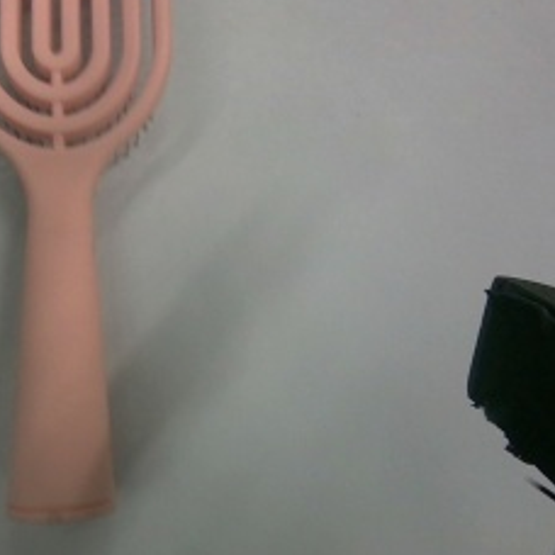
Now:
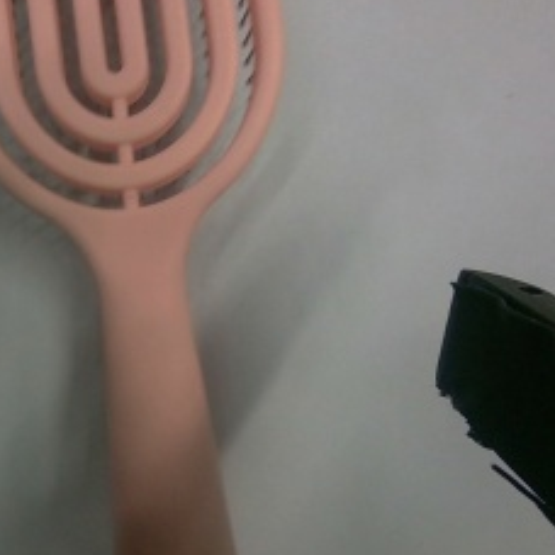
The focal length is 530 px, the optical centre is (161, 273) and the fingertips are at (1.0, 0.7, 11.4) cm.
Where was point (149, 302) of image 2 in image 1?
[62, 215]
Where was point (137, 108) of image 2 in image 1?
[68, 79]
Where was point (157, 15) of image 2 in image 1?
[91, 21]
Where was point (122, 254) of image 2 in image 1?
[48, 180]
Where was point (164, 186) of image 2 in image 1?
[84, 136]
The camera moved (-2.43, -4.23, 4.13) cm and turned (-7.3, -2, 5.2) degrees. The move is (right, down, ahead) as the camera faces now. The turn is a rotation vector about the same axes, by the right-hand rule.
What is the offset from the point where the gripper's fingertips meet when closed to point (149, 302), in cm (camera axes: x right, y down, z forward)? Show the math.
Same point in image 1: (62, 215)
Lens distortion: small
Without the rotation = (62, 215) rotated by (7.3, 2, -5.2) degrees = (71, 155)
Parallax in y = 155 - 302 = -147 px
Pixels from centre = 155 - 273 = -118 px
Depth = (focal length * move down - pixels from centre * move ahead) / parallax = (530 * (-4.23) - (-118) * 4.13) / (-147) = (-2241.9 - (-487.34)) / (-147) = -1754.56 / (-147) = 11.9 cm
Right of the camera = (x - centre x) * depth / focal length = (149 - 161) * 11.9 / 530 = -0.3 cm
Down from the camera = (y - centre y) * depth / focal length = (302 - 273) * 11.9 / 530 = 0.7 cm
Offset = (right, down, depth) - fingertips = (-0.3, 0.7, 11.9) - (1.0, 0.7, 11.4) = (-1.3, 0.0, 0.5) cm
Between the fingers? maybe
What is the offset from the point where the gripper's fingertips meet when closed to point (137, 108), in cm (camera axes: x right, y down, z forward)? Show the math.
Same point in image 1: (68, 79)
Lens distortion: small
Without the rotation = (68, 79) rotated by (7.3, 2, -5.2) degrees = (61, 9)
Parallax in y = 9 - 108 = -99 px
Pixels from centre = 9 - 273 = -264 px
Depth = (focal length * move down - pixels from centre * move ahead) / parallax = (530 * (-4.23) - (-264) * 4.13) / (-99) = (-2241.9 - (-1090.32)) / (-99) = -1151.58 / (-99) = 11.6 cm
Right of the camera = (x - centre x) * depth / focal length = (137 - 161) * 11.6 / 530 = -0.5 cm
Down from the camera = (y - centre y) * depth / focal length = (108 - 273) * 11.6 / 530 = -3.6 cm
Offset = (right, down, depth) - fingertips = (-0.5, -3.6, 11.6) - (1.0, 0.7, 11.4) = (-1.5, -4.3, 0.2) cm
Between the fingers? no
